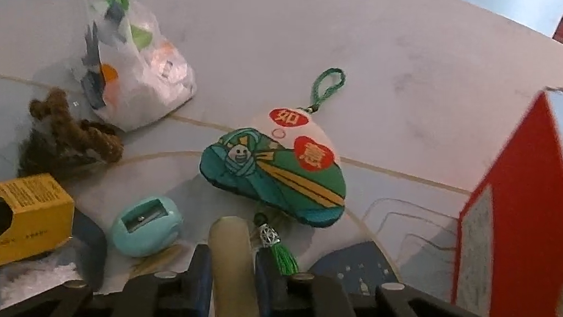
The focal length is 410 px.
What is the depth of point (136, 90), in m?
0.256
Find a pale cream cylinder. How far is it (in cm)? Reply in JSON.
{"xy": [233, 275], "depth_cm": 13.1}
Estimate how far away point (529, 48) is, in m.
0.363
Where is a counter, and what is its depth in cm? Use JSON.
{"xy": [347, 11], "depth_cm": 37.9}
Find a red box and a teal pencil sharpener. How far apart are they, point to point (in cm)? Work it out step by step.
Red box: pixel (529, 198), depth ≈ 14.5 cm
Teal pencil sharpener: pixel (145, 227), depth ≈ 20.9 cm
Offset across the image ≈ 17.6 cm
Depth offset = 20.9 - 14.5 = 6.4 cm
Total distance = √(offset across the image² + depth offset²) = √(17.6² + 6.4²) = 18.7 cm
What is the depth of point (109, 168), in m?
0.258
